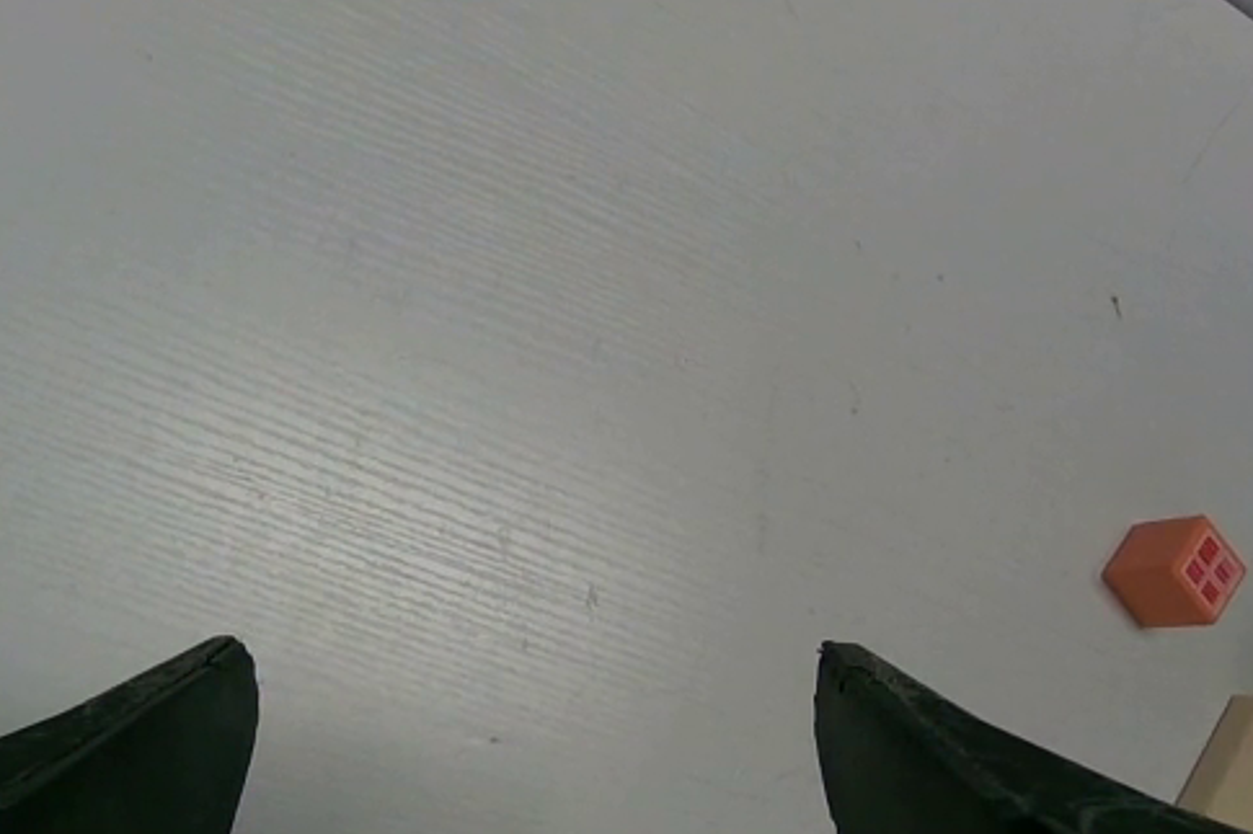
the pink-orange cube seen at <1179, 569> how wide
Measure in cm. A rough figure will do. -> About 4 centimetres, judging by the image.
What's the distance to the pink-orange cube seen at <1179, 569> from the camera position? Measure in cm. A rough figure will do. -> That's 36 centimetres.
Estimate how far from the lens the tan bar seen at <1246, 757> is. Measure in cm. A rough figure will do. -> About 39 centimetres from the camera.
